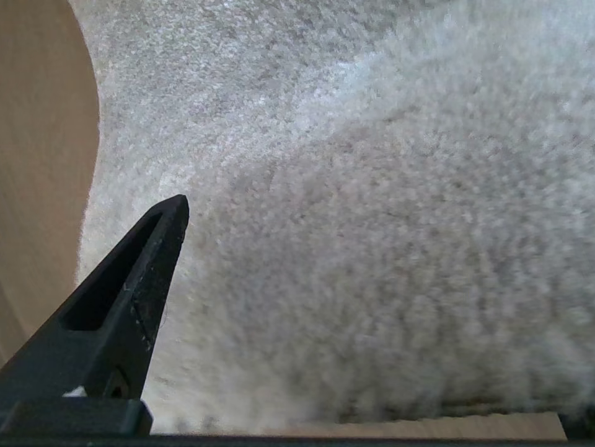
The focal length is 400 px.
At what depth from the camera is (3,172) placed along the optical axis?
453 millimetres

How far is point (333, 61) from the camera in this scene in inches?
6.06

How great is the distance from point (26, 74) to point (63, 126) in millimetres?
64

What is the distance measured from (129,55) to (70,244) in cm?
23.8

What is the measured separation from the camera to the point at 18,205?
1.482 feet

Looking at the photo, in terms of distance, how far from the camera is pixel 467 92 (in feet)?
0.424

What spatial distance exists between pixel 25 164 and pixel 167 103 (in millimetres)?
296

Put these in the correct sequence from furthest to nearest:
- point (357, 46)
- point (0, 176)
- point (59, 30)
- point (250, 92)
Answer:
1. point (0, 176)
2. point (59, 30)
3. point (250, 92)
4. point (357, 46)

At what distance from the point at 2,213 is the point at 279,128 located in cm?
48.0

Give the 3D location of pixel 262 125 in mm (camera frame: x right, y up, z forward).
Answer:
(-15, 43, 174)

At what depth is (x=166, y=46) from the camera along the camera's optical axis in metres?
0.208

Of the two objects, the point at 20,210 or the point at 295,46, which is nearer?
the point at 295,46

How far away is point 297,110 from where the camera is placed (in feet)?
0.541

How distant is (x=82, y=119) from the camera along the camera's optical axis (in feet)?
1.051

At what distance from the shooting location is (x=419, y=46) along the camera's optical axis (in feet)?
0.454

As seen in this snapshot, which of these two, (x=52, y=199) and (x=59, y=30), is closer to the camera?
(x=59, y=30)

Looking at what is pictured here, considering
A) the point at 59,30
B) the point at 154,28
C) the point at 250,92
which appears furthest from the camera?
the point at 59,30

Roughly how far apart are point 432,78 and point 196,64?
0.114 meters

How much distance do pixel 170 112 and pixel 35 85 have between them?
233 mm

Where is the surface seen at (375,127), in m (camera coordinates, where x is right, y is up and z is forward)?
(0.028, 0.035, 0.146)

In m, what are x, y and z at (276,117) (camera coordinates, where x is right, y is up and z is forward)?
(-0.009, 0.045, 0.170)

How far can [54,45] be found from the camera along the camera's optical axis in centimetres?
31.3

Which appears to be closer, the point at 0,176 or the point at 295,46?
the point at 295,46
